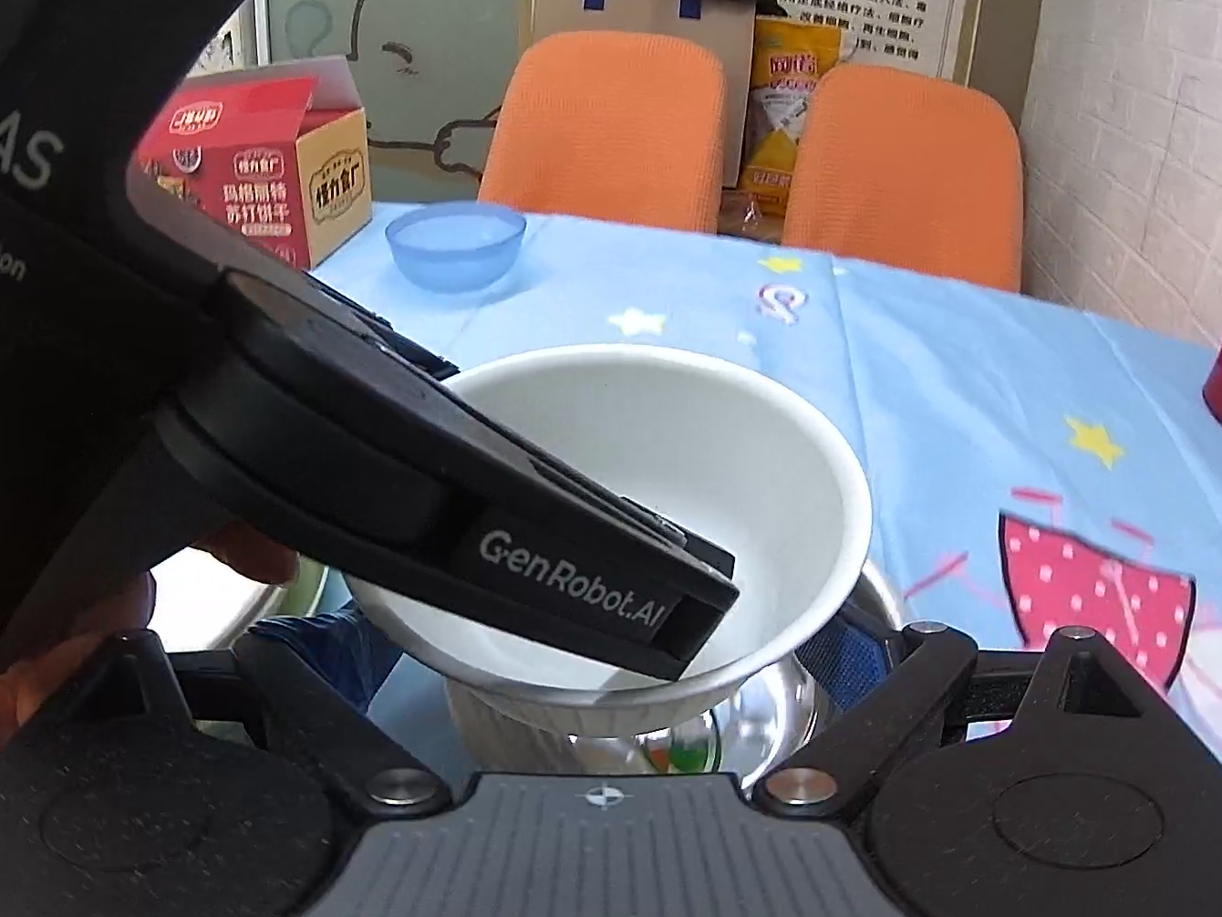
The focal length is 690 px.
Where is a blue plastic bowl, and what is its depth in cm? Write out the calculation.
Position in the image: (437, 255)
Opposite edges: (390, 247), (520, 247)
Span in the image = 520 - 390 = 130 px
Actual span ≈ 8.8 cm
Depth = focal length · actual span / span in the image = 690 · 8.8 / 130 = 46.7 cm
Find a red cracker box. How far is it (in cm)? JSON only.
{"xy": [265, 148], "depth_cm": 43.5}
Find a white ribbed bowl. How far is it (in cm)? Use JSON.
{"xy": [706, 441], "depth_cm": 16.4}
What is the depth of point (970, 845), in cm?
4.4
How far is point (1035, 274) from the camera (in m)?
1.059
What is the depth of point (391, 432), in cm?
6.7
